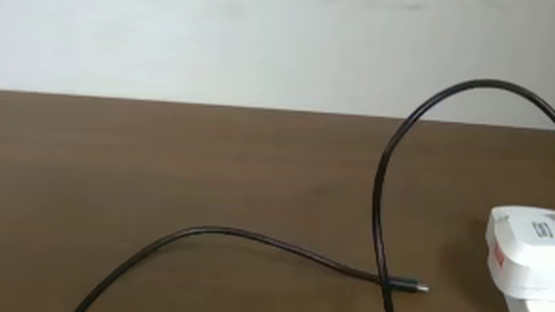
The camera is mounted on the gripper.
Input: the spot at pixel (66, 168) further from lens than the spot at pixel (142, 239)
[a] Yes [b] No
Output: a
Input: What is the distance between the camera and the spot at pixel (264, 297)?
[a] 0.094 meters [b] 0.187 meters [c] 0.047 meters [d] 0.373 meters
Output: d
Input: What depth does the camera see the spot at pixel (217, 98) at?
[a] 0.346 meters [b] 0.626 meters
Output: b
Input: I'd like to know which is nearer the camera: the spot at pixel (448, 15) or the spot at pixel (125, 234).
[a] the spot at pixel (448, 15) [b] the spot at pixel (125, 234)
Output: b
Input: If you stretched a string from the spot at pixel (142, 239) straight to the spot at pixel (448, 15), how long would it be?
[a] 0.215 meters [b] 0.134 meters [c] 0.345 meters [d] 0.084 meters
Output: c
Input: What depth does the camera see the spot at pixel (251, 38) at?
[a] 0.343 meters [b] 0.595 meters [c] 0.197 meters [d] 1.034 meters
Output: b
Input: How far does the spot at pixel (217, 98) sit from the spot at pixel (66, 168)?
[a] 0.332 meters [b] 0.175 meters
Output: b
